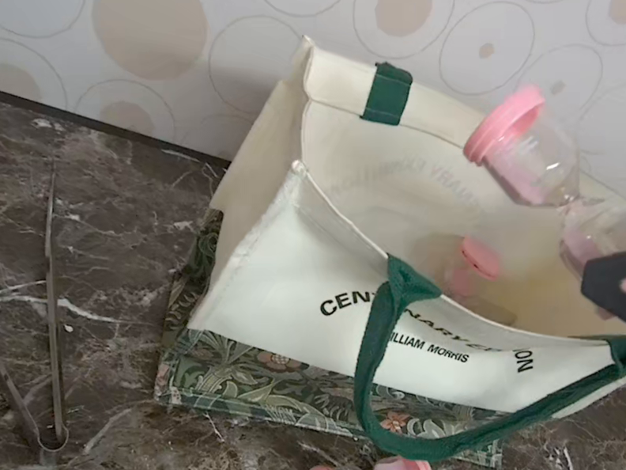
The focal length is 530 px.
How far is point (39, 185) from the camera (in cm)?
46.0
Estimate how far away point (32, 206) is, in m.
0.446
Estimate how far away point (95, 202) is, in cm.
48.0
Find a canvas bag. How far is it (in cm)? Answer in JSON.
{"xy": [356, 148], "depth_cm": 39.9}
